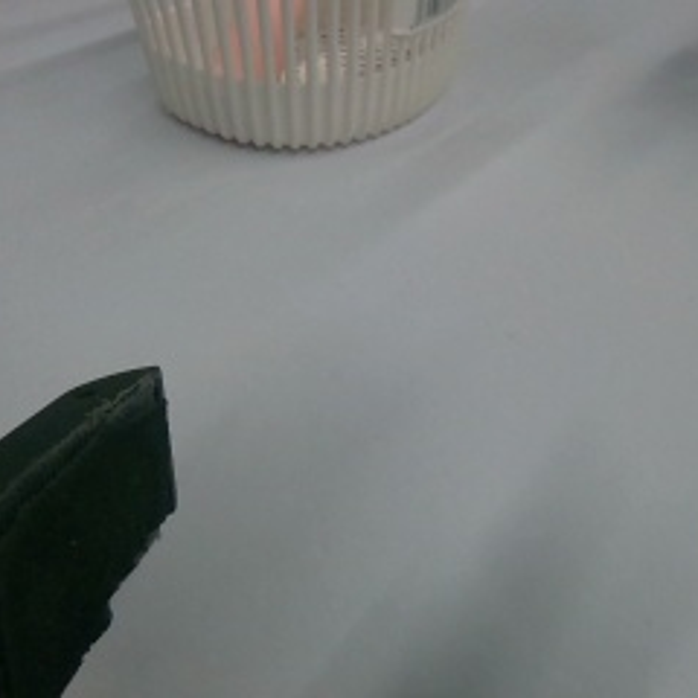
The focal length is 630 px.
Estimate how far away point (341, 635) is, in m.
0.145
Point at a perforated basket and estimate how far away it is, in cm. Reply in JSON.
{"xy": [286, 74], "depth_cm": 23.4}
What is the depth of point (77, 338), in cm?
19.3
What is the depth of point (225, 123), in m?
0.255
